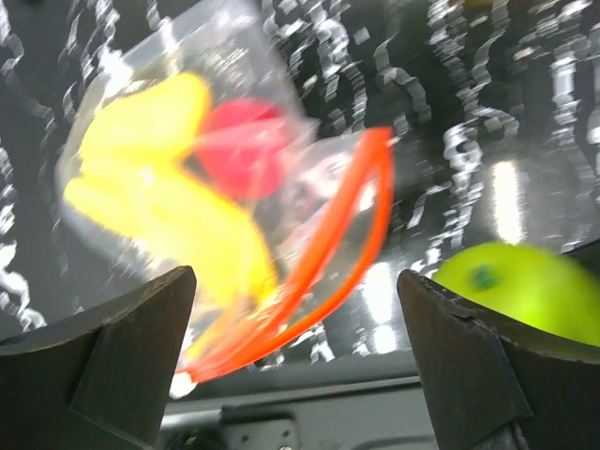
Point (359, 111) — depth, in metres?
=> It's roughly 0.323 m from the lens.
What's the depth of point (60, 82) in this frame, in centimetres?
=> It's about 32.2 cm away.
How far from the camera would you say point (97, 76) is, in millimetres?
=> Roughly 321 mm.
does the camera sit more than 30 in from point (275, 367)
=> Nope
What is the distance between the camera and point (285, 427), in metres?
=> 0.354 m from the camera.
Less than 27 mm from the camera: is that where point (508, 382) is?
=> Nope
